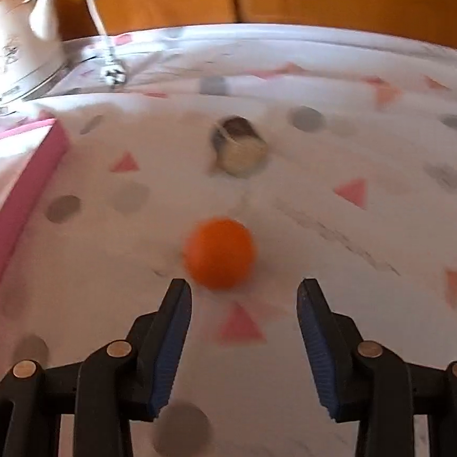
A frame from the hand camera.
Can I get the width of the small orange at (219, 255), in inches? Approximately 1.5 in
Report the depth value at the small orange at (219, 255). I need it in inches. Approximately 6.3 in
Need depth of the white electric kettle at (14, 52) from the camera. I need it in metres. Approximately 0.346 m
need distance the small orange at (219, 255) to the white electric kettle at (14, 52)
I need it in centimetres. Approximately 44.1 cm
